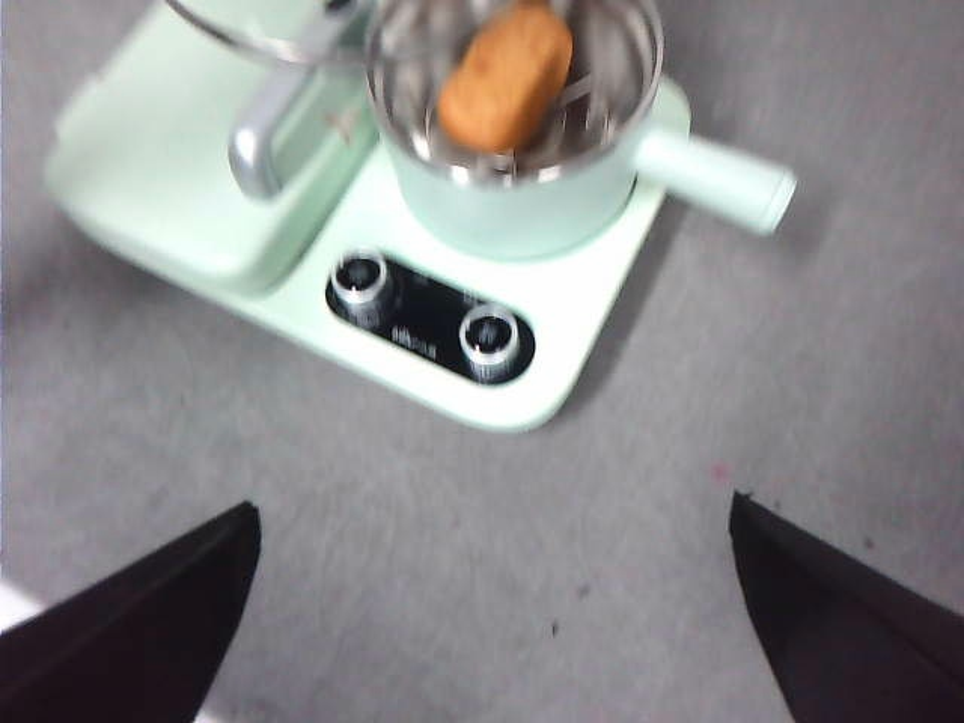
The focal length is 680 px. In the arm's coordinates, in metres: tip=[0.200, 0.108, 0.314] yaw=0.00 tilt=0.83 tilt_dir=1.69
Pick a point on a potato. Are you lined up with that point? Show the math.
Potato: pixel (505, 77)
Going straight down, the gripper lands at: (555, 634)
Offset right in the image ≈ -0.013 m
Offset up in the image ≈ 0.257 m
Image right, in the arm's axes = (cos(yaw), sin(yaw)) = (cos(0.00), sin(0.00)) = (1.000, 0.000)
Image up, in the arm's axes = (-sin(yaw), cos(yaw)) = (0.000, 1.000)
Move = offset right × image right + offset up × image up = -0.013 × (1.000, 0.000) + 0.257 × (0.000, 1.000) = (-0.013, 0.257) m
Target = tip + move = (0.200, 0.108) + (-0.013, 0.257) = (0.187, 0.365) m
Distance to move = √((-0.013)² + 0.257²) = 0.257 m
Lined up (within 0.02 m)? 0.257 ≥ 0.02, so no
